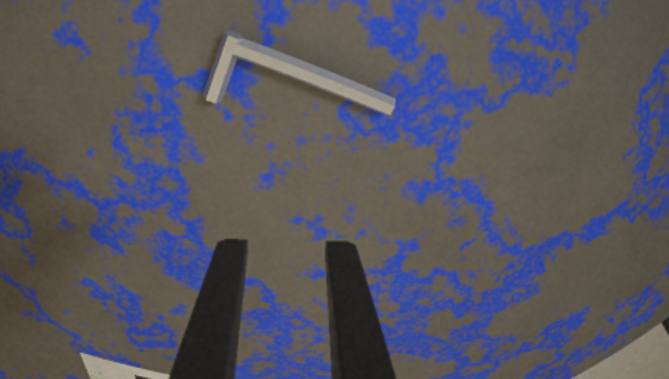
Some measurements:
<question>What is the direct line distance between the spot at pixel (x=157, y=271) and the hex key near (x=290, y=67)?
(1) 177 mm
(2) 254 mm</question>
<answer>1</answer>
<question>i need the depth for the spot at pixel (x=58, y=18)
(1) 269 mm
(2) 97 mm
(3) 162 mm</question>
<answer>3</answer>
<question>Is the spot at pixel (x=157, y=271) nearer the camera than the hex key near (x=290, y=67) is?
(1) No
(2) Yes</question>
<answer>1</answer>
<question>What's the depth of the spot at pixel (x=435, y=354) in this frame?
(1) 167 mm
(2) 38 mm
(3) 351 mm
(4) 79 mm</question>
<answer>3</answer>
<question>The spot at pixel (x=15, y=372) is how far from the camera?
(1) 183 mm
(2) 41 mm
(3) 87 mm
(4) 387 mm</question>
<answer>4</answer>
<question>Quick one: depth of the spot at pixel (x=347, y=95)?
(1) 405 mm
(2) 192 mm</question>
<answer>2</answer>
